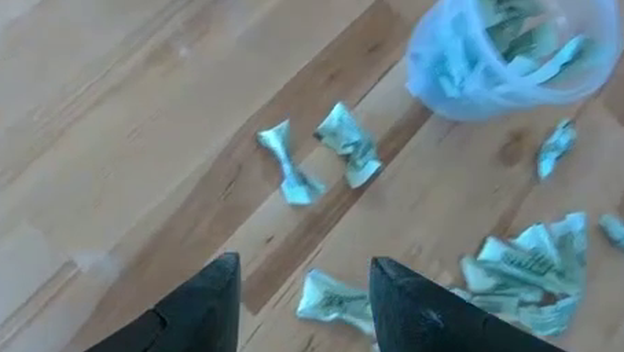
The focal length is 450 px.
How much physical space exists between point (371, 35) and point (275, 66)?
0.264 ft

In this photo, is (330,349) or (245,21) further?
(245,21)

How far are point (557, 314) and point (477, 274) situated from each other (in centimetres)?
6.8

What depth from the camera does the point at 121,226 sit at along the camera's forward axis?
0.804 feet

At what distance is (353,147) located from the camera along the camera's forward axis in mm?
299

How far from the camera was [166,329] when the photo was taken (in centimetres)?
6.6

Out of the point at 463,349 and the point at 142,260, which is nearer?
the point at 463,349

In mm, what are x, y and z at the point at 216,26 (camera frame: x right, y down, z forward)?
(-63, -97, 293)

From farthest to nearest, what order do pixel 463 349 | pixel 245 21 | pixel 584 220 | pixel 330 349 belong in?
pixel 584 220, pixel 245 21, pixel 330 349, pixel 463 349

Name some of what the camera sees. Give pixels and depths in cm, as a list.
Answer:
- sachet (330, 300): 27.4 cm

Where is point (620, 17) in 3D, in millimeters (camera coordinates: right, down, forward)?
(277, -143, 436)

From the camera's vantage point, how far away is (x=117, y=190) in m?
0.248

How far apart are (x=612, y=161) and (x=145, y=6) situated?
385 millimetres

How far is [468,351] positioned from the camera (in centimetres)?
6.8

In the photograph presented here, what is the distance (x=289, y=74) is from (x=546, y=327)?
0.252 m

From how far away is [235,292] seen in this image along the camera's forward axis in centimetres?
9.5

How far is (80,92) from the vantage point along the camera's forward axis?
25.2cm

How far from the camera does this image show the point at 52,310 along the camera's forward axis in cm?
22.3
